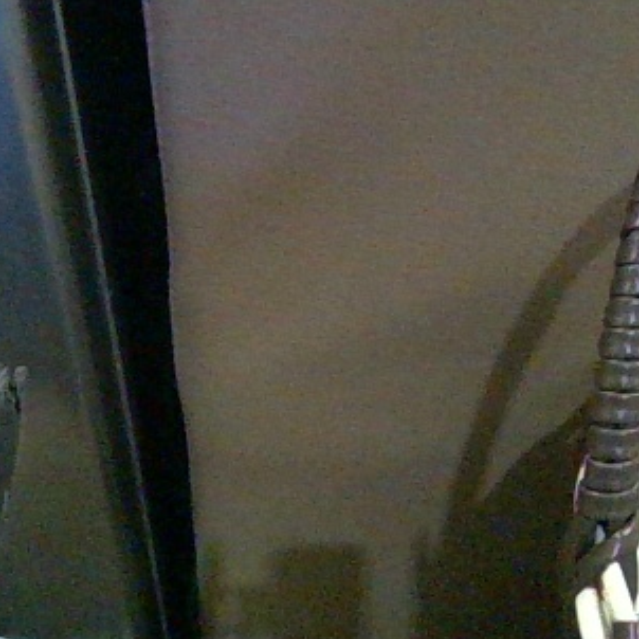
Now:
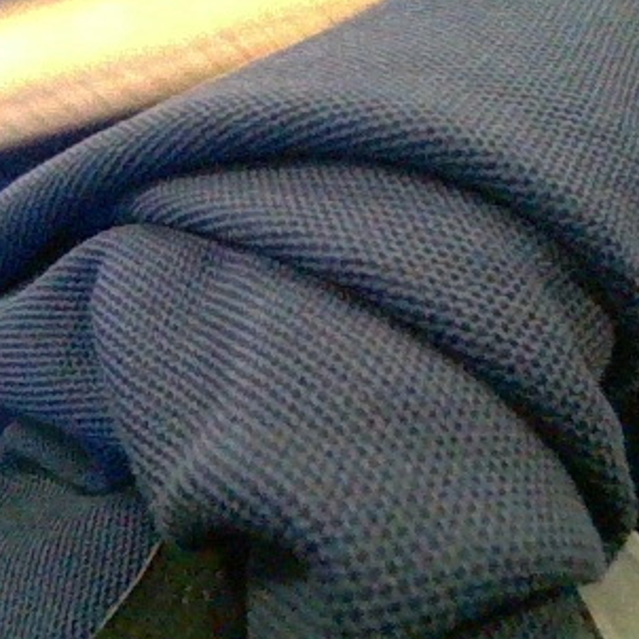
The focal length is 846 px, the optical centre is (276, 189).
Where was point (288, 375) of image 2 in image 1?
moved
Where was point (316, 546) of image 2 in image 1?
moved
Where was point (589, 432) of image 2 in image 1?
moved
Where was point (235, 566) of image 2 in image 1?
on the gripper
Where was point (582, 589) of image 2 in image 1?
on the gripper
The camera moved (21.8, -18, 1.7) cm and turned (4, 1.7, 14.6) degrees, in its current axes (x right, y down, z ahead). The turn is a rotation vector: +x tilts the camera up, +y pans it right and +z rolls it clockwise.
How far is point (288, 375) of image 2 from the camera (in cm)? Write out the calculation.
Same point in image 1: it moved, so can't triangulate
Depth ≈ 6.0 cm
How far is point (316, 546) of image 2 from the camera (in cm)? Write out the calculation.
Same point in image 1: it moved, so can't triangulate
Depth ≈ 5.6 cm
